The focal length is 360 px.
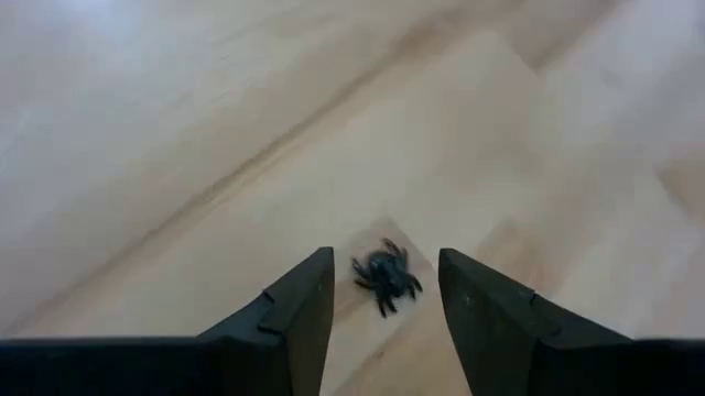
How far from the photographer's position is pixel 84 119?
0.153 meters

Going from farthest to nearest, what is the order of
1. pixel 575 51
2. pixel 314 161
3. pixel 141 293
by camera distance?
pixel 575 51 > pixel 314 161 > pixel 141 293

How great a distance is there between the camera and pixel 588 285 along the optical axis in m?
0.180

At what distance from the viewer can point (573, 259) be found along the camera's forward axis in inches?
7.15

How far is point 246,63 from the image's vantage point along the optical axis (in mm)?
174

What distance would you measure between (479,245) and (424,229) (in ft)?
0.095

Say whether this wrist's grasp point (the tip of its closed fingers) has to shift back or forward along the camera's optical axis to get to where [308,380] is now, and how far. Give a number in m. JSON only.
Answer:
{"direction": "back", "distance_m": 0.037}

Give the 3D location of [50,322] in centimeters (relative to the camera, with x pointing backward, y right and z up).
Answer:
(-13.4, -11.6, -4.6)

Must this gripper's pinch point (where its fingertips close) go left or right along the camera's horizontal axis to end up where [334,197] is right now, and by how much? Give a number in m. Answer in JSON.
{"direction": "left", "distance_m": 0.020}

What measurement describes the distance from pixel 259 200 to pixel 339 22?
0.106 m

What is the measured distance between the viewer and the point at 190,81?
16.6 centimetres

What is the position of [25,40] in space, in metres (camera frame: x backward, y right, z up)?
(-0.157, -0.146, 0.072)

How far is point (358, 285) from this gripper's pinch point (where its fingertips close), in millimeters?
53

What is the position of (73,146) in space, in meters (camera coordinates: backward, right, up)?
(-0.150, -0.120, 0.023)

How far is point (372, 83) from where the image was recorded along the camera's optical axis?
7.27 inches

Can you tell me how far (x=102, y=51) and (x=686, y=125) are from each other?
12.89 inches

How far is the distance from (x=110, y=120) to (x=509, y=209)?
0.192 metres

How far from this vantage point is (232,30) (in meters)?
0.177

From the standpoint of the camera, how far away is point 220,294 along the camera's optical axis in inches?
5.80

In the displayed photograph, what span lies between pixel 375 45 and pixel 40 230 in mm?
173

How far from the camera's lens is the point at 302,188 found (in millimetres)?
164

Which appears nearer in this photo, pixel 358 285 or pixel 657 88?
pixel 358 285

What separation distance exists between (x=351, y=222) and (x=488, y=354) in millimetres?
97

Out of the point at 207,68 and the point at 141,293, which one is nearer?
the point at 141,293

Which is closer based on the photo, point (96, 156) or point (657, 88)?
point (96, 156)

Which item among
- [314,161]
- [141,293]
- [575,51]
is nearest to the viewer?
[141,293]

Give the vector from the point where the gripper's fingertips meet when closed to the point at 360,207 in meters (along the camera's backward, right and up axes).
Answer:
(-0.058, -0.008, 0.016)
